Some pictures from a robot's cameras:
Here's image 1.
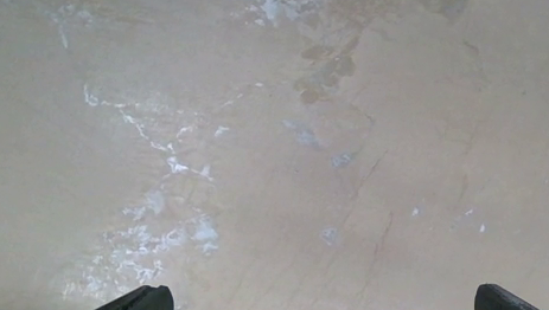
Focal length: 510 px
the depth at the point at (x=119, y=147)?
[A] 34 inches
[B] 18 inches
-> [B]
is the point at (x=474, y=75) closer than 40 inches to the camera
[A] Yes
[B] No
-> [A]
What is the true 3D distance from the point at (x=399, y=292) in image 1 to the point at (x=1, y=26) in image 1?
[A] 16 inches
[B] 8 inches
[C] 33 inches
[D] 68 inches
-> [A]
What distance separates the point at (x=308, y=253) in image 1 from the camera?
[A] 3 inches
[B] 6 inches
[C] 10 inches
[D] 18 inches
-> [D]
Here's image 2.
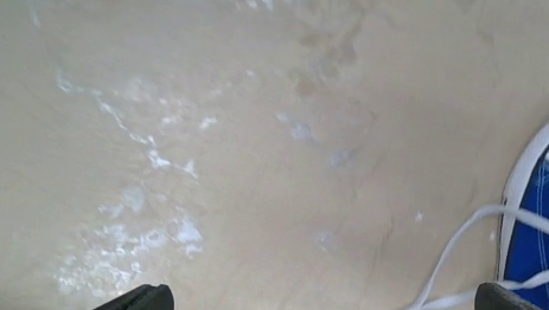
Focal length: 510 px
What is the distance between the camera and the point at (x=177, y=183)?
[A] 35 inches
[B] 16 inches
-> [B]
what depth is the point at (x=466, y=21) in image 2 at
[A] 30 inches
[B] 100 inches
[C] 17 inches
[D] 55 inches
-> [C]
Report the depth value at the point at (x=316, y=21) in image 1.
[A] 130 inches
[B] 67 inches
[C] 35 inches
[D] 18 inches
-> [D]
